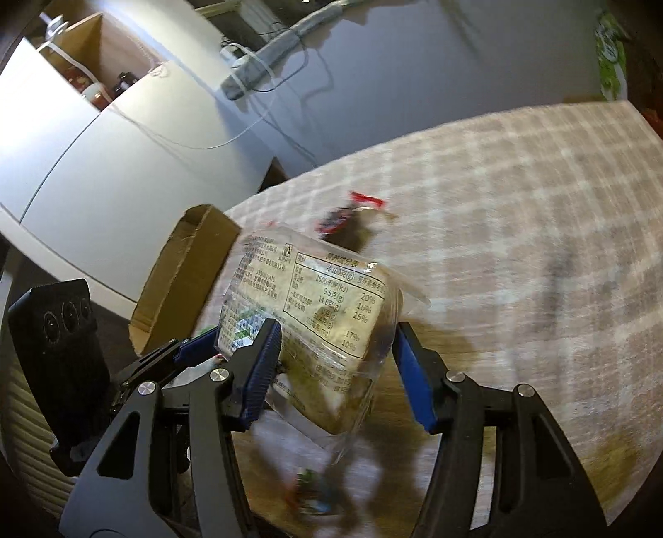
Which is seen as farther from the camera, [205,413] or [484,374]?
[484,374]

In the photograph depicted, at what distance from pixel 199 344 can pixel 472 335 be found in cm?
18.6

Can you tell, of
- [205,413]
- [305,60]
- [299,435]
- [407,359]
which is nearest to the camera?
[205,413]

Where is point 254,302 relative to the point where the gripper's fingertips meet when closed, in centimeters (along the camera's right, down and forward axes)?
(-4.6, -1.3, 1.3)

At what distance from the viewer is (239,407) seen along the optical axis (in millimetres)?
64

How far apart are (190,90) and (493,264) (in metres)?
0.836

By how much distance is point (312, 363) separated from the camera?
108 mm

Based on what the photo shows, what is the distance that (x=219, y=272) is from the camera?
36.0 centimetres

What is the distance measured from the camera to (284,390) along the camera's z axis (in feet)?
0.370

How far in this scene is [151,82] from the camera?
1.401 ft

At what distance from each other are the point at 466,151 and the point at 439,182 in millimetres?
49

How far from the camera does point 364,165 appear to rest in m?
0.284

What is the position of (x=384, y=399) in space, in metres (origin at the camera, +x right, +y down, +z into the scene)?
(0.034, 0.091, 0.148)

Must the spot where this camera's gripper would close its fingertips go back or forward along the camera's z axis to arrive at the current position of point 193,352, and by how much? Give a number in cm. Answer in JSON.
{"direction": "forward", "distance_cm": 2.9}

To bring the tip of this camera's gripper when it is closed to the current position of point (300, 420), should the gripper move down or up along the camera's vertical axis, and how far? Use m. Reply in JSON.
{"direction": "down", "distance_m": 0.038}

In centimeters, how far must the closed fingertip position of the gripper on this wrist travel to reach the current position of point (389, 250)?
10.3

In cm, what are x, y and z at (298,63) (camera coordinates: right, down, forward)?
(-9.1, -52.8, 52.2)

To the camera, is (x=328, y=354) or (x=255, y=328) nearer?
(x=328, y=354)

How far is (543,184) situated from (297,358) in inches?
8.55

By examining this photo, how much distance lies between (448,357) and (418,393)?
0.258ft

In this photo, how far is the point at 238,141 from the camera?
0.699m

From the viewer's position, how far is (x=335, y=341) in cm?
10.4

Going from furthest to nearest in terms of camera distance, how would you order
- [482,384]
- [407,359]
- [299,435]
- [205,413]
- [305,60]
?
[305,60] > [299,435] > [482,384] > [407,359] > [205,413]

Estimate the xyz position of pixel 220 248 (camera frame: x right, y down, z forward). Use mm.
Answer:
(-170, -20, 359)

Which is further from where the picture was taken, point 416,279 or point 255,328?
point 416,279

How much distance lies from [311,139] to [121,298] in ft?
2.290

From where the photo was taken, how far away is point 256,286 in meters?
0.144
